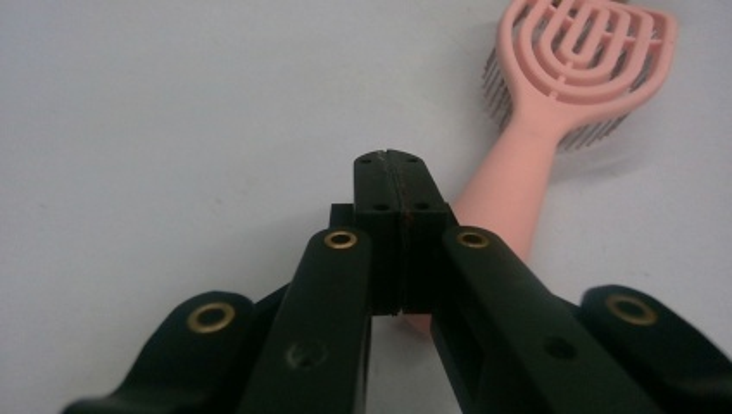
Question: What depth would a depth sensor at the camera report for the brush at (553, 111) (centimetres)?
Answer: About 14.9 cm

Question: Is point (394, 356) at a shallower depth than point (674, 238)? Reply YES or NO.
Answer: YES

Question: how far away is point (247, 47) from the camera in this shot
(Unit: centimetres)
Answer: About 19.0 cm

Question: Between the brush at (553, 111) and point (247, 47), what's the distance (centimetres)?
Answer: About 14.8 cm

